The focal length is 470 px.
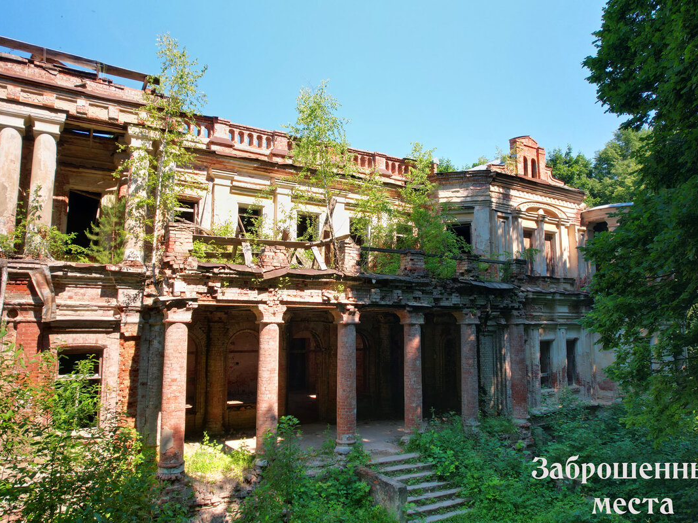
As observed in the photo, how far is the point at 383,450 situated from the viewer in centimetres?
1280

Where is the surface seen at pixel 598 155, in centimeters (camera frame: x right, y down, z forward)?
(1793, -758, 3374)

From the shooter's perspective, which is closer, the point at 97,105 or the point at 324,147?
the point at 97,105

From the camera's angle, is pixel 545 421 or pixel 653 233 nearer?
pixel 653 233

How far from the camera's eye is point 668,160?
9383mm

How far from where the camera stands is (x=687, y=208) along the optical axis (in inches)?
299

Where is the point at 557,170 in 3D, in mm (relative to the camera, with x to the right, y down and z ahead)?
(14635, -6359, 32950)

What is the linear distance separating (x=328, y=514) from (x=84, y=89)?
468 inches

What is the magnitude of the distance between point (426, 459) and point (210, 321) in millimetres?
7649

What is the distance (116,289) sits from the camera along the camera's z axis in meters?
12.0

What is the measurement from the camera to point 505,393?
54.7 feet

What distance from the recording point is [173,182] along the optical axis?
13013mm

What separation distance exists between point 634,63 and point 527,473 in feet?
33.5

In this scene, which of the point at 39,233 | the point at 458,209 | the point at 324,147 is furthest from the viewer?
the point at 458,209

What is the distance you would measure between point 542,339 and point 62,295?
17.0m

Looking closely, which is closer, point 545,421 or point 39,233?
point 39,233

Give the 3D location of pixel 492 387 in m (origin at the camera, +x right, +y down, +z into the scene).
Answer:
(5.09, 4.48, 16.68)

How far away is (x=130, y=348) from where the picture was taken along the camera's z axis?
11.9 meters

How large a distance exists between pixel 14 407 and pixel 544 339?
59.1 ft

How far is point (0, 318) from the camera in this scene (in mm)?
10295

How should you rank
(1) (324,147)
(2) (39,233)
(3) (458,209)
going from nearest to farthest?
(2) (39,233)
(1) (324,147)
(3) (458,209)

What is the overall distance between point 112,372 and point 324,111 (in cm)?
988

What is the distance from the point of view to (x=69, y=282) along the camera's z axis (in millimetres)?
11447
